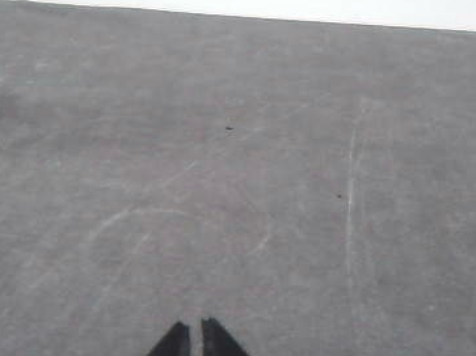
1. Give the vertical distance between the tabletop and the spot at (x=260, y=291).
It's 0.0 inches up.
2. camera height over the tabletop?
The camera is at 8.0 inches.
